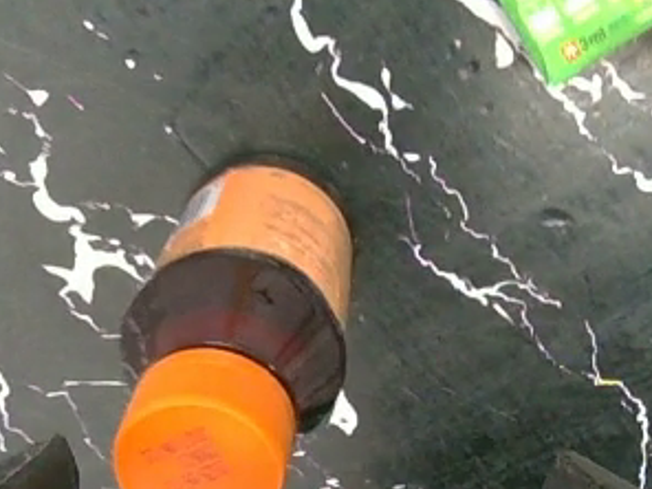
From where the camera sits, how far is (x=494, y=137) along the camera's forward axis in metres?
0.213

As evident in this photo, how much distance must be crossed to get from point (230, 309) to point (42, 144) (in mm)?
93

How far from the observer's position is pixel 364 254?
22.7 cm

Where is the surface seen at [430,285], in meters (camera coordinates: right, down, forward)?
(0.028, 0.011, 0.229)

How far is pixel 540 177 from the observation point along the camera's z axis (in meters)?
0.216

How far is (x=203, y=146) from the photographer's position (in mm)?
218

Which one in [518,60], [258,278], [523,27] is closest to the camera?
[258,278]

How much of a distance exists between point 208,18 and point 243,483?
0.114m

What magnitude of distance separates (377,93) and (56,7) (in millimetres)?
77

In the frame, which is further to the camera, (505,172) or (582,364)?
(582,364)

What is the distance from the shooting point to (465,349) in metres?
0.236

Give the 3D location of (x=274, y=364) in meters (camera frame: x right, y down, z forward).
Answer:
(-0.009, 0.021, 0.149)

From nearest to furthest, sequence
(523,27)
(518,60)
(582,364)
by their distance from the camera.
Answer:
(523,27) → (518,60) → (582,364)

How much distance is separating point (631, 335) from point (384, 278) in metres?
0.068

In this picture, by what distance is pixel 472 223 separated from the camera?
22.2 cm

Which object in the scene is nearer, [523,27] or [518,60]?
[523,27]

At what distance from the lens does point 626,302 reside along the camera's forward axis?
0.748 feet

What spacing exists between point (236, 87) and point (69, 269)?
68mm

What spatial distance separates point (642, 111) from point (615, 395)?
0.079 m

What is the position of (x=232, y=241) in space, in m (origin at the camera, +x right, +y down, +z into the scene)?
(-0.018, 0.000, 0.169)

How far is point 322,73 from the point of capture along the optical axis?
209 mm

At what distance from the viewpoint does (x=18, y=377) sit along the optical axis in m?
0.248

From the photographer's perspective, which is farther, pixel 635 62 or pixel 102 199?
pixel 102 199
